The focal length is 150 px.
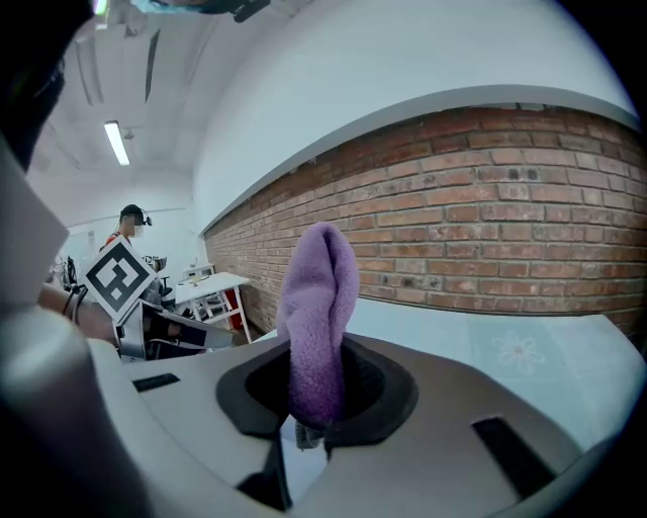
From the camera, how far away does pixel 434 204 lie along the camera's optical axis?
0.425 meters

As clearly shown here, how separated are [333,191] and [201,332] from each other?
2.236 ft

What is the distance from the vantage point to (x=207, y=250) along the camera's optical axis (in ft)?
9.461

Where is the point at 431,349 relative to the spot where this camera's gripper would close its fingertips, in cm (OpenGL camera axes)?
(27.9, -18.1, -19.2)

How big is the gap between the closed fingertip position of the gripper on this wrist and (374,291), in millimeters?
572

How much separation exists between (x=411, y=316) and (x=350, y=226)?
0.425m

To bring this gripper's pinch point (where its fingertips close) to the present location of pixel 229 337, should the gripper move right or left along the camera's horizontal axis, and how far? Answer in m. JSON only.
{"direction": "left", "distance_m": 0.121}

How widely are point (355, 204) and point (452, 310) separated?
1.805 feet

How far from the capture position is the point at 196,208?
2.514 metres

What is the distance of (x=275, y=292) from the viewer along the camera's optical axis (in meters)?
1.158

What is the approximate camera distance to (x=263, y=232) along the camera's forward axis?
1.121 metres

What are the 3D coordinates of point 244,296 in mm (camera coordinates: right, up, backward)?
(-938, -490, -1684)

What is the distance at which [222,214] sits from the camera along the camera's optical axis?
156.4cm

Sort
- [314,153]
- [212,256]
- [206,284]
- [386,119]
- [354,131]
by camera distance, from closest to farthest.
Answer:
[386,119] < [354,131] < [314,153] < [206,284] < [212,256]

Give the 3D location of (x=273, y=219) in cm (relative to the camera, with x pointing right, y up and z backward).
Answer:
(-33.6, 25.5, -100.7)

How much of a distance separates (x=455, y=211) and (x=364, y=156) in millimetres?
396

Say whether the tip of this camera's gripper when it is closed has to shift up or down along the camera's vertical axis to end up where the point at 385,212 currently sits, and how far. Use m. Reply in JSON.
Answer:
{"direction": "up", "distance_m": 0.216}

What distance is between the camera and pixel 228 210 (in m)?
1.414

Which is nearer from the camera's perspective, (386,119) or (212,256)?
(386,119)

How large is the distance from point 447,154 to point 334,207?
1.612ft

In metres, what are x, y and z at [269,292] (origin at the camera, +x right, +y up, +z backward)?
(-0.445, -0.310, -1.227)

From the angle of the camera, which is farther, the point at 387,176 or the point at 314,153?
the point at 314,153

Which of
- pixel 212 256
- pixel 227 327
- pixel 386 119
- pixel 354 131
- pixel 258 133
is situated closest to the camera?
pixel 386 119

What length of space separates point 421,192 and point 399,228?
144 mm

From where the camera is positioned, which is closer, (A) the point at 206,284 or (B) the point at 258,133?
(B) the point at 258,133

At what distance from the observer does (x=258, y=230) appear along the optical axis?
46.03 inches

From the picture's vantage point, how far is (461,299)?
0.402 m
